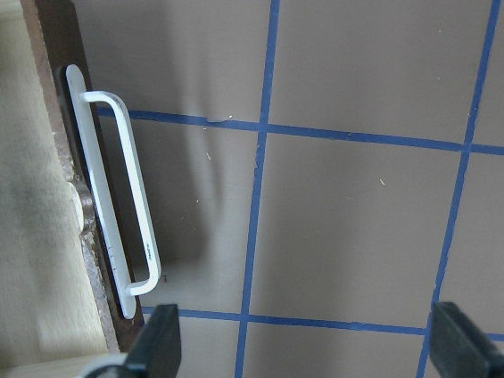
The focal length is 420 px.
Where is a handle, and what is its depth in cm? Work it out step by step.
Pixel: (128, 289)
Edge pixels: (96, 91), (142, 294)
Span in pixels = sqrt((142 - 96)**2 + (294 - 91)**2) = 208 px
Real span ~ 17.1 cm
Distance from the camera = focal length * real span / span in pixels = 420 * 17.1 / 208 = 34.5 cm
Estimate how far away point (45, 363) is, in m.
0.462
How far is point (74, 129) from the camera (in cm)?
31.0
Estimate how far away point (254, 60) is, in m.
0.457
